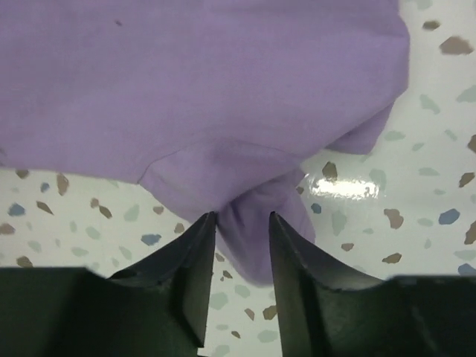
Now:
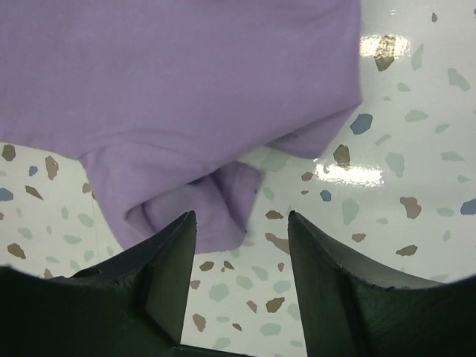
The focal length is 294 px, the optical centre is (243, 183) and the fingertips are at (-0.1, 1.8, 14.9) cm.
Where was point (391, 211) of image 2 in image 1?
[376, 222]
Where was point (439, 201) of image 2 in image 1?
[419, 212]
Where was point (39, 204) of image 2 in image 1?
[49, 218]
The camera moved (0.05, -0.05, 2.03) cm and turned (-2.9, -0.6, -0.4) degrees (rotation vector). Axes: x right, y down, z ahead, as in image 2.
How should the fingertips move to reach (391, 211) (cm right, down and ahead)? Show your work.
In image 1: (376, 222)
Lens distortion: small
Corrected for the turn = (376, 222) rotated by (2.9, 0.6, 0.4) degrees = (379, 208)
Parallax in x = 379 − 391 = -12 px
Pixels from centre = 379 − 243 = 136 px
Depth = (focal length × move right − pixels from centre × move ahead) ÷ parallax = (294 × 0.05 − 136 × 2.03) ÷ (-12) = (14.7 − 276.08) ÷ (-12) = -261.38 ÷ (-12) = 21.8 cm
Right of the camera = (x − centre x) × depth ÷ focal length = (391 − 243) × 21.8 ÷ 294 = 11.0 cm
Down from the camera = (y − centre y) × depth ÷ focal length = (211 − 183) × 21.8 ÷ 294 = 2.1 cm
From the fingertips = (right, down, depth) − fingertips = (11.0, 2.1, 21.8) − (-0.1, 1.8, 14.9) = (11.1, 0.3, 6.9) cm
Is that point where the fingertips would close? no
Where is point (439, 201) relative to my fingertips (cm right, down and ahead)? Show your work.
In image 1: (419, 212)
Lens distortion: small
Corrected for the turn = (419, 212) rotated by (2.9, 0.6, 0.4) degrees = (422, 198)
Parallax in x = 422 − 439 = -17 px
Pixels from centre = 422 − 243 = 179 px
Depth = (focal length × move right − pixels from centre × move ahead) ÷ parallax = (294 × 0.05 − 179 × 2.03) ÷ (-17) = (14.7 − 363.37) ÷ (-17) = -348.67 ÷ (-17) = 20.5 cm
Right of the camera ≈ 13.9 cm
Down from the camera ≈ 1.3 cm
From the fingertips = (right, down, depth) − fingertips = (13.9, 1.3, 20.5) − (-0.1, 1.8, 14.9) = (14.0, -0.5, 5.6) cm
Is that point where the fingertips would close? no
